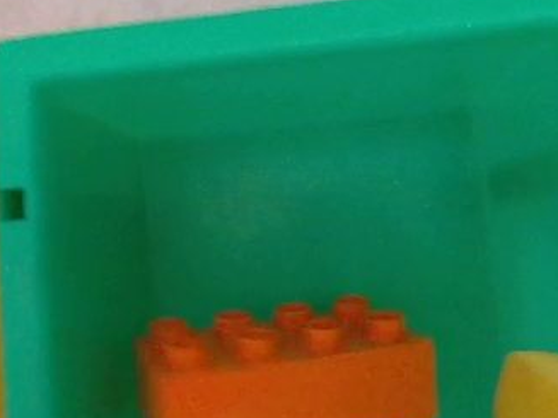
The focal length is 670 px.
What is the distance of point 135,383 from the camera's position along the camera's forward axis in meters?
0.18

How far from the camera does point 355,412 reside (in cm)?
15.5

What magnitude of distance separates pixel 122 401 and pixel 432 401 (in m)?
0.07

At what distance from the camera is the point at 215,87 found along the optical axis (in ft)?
0.47

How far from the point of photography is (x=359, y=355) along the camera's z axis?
0.509ft

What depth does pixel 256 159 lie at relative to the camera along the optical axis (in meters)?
0.20

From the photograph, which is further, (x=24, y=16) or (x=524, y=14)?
(x=24, y=16)

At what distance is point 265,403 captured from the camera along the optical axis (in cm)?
14.8

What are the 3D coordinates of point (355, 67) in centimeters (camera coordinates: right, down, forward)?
(1.5, -2.9, 13.8)

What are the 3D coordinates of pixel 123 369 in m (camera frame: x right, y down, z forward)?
(-0.039, 0.040, 0.171)

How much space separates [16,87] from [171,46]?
3.4cm

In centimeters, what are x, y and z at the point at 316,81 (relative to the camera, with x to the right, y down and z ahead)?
(0.8, -2.8, 14.7)

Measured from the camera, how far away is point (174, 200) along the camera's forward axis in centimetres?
20.3

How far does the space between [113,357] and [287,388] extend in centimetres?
4.4

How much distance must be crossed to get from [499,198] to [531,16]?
6.9cm

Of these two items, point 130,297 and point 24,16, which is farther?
point 24,16

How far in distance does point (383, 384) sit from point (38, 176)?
0.09m

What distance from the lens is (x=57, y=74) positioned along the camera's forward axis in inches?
5.09

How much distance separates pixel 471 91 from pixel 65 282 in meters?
0.11

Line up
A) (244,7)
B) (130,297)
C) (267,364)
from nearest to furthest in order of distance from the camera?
(267,364)
(130,297)
(244,7)

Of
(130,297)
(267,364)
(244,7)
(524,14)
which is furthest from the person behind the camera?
(244,7)

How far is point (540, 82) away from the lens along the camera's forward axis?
0.14 m

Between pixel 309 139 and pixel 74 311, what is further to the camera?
pixel 309 139
